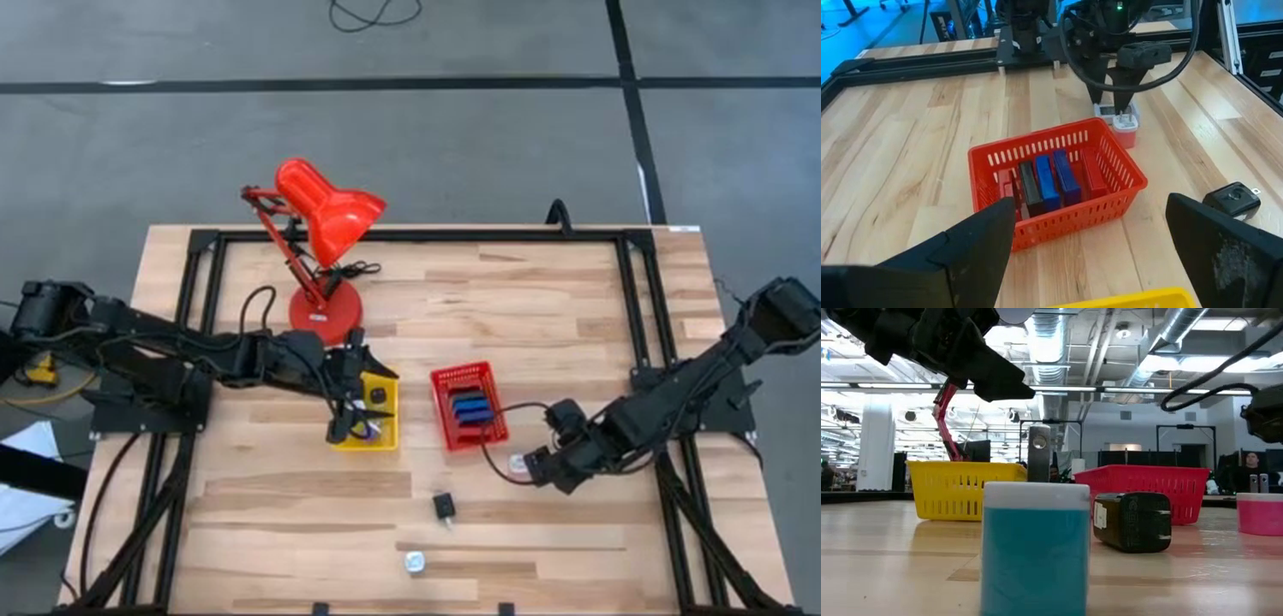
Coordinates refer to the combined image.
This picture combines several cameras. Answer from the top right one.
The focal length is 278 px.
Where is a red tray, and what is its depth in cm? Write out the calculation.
Location: (1049, 226)
Endpoints: (972, 205), (1135, 163)
Apparent span = √((1135 - 972)² + (205 - 163)²) = 168 px
True span ≈ 15.3 cm
Depth = focal length × true span / apparent span = 278 × 15.3 / 168 = 25.3 cm
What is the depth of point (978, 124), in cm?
42.3
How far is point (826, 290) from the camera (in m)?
0.035
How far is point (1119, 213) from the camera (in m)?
0.279
